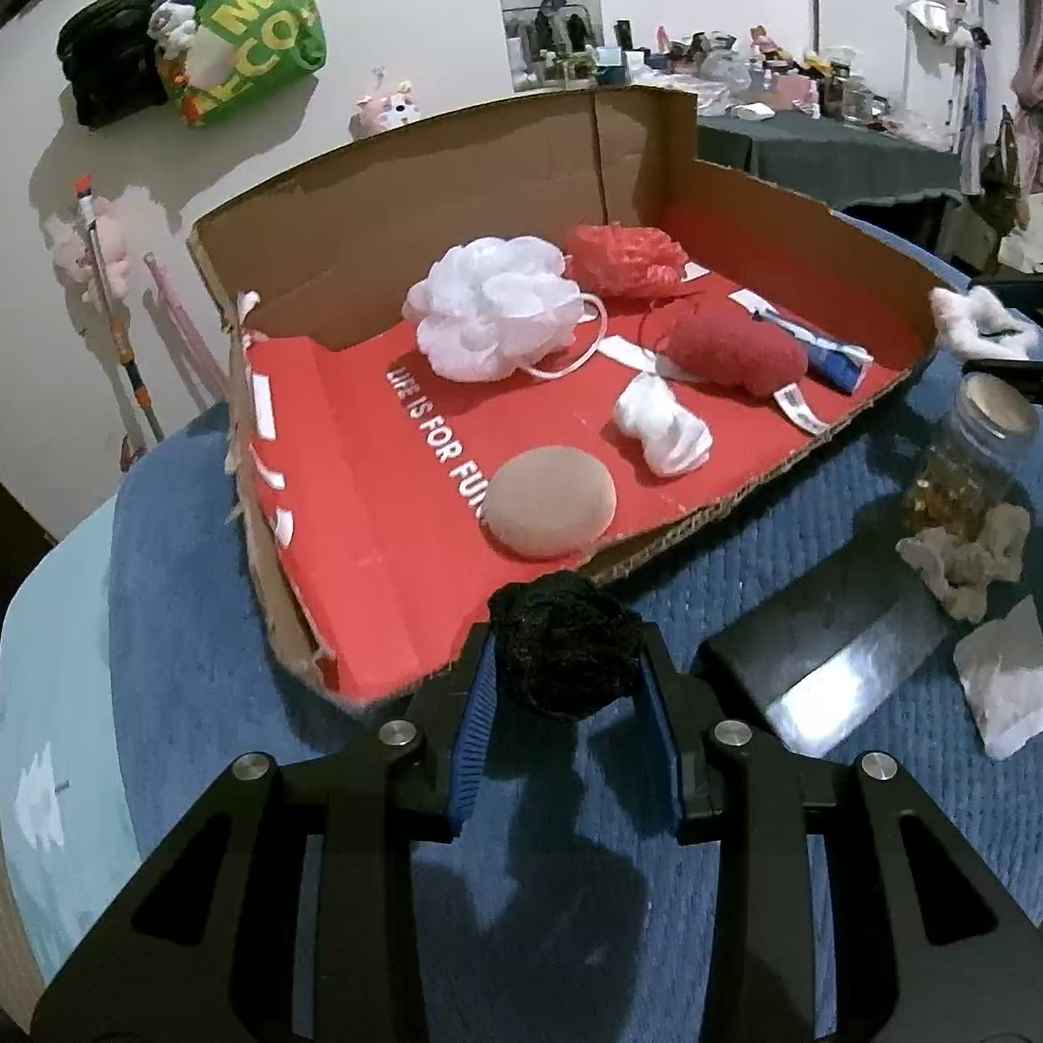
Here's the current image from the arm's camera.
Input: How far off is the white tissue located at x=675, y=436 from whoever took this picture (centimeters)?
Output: 20.1 cm
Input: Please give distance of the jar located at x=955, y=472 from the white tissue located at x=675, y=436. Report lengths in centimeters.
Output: 12.4 cm
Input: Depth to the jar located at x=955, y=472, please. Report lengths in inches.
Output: 6.1 in
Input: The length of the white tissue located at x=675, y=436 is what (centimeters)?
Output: 4.7 cm
